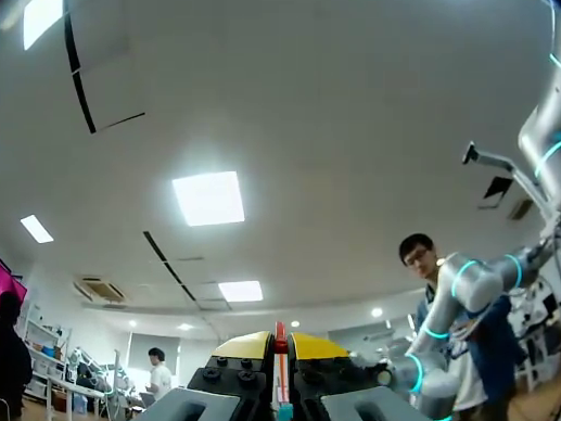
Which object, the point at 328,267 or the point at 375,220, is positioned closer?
the point at 375,220

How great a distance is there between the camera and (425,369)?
352mm

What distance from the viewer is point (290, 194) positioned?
2070 mm

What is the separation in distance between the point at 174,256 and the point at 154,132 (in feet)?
5.270

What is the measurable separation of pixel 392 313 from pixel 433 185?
3.592 metres

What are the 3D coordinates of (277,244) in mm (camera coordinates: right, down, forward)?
(-37, 382, 2551)

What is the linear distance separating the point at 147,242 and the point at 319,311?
9.950 feet

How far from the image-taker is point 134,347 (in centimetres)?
437.5

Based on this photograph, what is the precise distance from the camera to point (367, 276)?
3.215 meters

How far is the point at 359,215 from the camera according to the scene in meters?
2.302

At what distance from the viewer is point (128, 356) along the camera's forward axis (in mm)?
4172

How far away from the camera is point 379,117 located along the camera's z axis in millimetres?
1554

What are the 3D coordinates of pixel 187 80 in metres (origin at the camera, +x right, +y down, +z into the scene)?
(-0.628, -0.900, 1.295)

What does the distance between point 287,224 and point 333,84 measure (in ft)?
4.670

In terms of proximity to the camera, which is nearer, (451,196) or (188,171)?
(188,171)

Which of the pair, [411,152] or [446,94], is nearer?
[446,94]

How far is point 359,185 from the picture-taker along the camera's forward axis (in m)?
2.024

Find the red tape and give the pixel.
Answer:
[280, 344]
